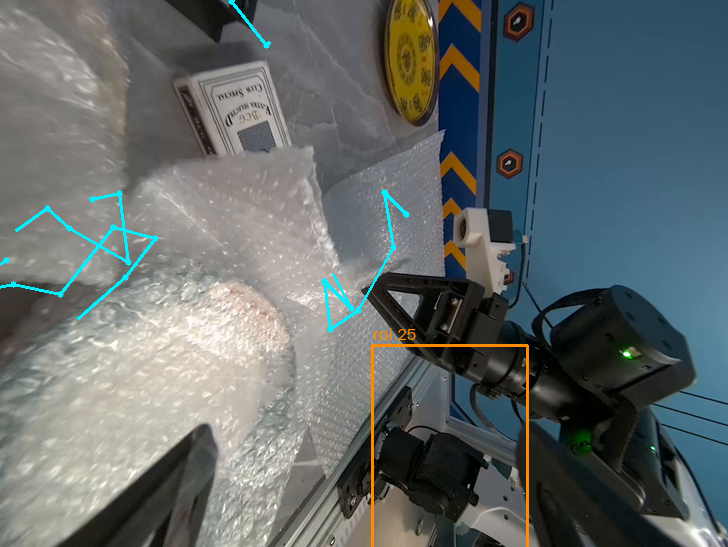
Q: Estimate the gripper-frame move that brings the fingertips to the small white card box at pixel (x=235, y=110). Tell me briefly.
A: The fingertips need to go 8.9 cm to the left, 7.9 cm up and 16.8 cm forward.
